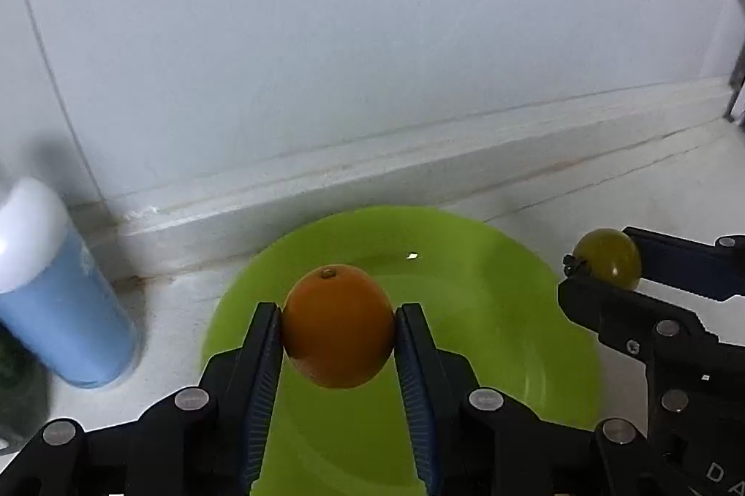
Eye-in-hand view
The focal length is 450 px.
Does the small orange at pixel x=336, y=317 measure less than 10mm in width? No
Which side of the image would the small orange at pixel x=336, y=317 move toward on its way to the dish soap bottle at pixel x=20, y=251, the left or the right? Left
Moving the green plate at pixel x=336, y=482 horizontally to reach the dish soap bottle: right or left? Left
